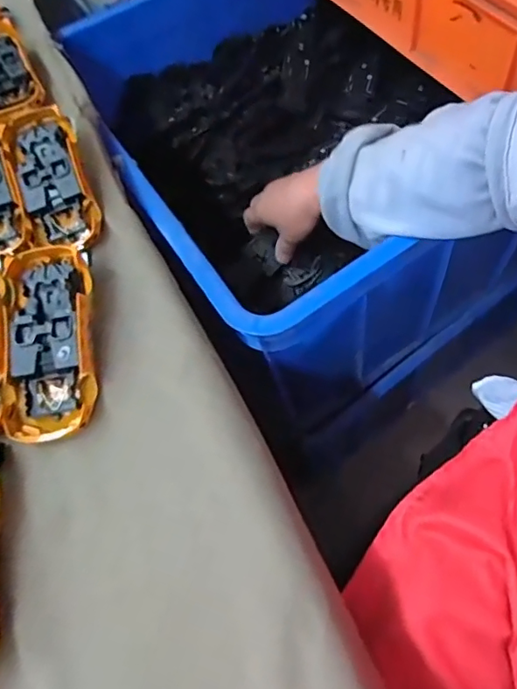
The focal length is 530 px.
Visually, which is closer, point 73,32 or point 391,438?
point 73,32

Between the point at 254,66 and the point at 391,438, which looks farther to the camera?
the point at 391,438

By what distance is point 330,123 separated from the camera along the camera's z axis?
67.0 centimetres

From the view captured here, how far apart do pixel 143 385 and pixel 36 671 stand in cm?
15.6

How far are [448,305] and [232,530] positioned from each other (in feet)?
1.64

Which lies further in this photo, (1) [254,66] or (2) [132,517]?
(1) [254,66]

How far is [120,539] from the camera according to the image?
0.33 metres

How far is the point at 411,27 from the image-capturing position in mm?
473

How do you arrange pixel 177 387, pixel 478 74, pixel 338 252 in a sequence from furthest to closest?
pixel 338 252 → pixel 478 74 → pixel 177 387

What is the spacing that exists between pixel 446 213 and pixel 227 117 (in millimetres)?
392

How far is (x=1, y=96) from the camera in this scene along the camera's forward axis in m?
0.49

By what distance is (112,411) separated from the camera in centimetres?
37.0

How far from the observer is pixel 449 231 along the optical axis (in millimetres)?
398

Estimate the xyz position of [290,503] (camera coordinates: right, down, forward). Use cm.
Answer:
(2.4, 10.2, 37.2)

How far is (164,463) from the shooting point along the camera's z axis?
1.141ft

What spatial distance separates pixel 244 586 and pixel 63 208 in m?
0.31

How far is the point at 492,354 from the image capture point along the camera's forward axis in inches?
39.51

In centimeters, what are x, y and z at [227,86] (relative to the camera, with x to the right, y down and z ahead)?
(-4.2, -35.5, 68.2)

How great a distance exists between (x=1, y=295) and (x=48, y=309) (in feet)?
0.14

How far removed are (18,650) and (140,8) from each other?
25.15 inches

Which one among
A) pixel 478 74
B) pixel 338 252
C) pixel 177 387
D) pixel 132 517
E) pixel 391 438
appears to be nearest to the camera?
pixel 132 517

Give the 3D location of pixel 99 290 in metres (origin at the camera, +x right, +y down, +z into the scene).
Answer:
(-0.117, -0.044, 0.410)

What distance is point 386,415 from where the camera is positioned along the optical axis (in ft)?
3.29
